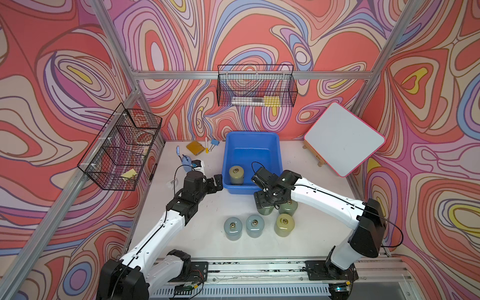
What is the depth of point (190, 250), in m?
0.836
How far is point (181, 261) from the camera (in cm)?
63.5
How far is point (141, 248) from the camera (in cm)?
44.5
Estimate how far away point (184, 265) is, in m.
0.647
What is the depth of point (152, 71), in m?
0.901
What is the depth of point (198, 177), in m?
0.616
